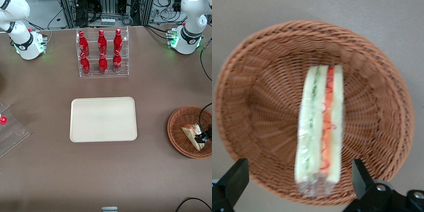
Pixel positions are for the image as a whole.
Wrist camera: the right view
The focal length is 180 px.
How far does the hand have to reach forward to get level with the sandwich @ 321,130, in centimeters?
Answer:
4.5 centimeters
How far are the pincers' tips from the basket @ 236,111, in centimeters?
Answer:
18.2 centimeters
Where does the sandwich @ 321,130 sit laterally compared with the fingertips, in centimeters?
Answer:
Right: 2.0 centimeters
